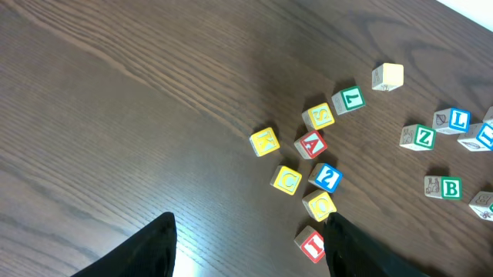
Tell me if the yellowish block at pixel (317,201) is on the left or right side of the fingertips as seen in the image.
right

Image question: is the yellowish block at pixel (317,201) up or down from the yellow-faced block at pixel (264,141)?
down

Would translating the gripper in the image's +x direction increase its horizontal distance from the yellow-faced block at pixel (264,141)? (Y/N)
N

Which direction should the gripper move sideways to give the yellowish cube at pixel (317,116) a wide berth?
left

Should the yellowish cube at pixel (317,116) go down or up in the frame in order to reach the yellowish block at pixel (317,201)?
down

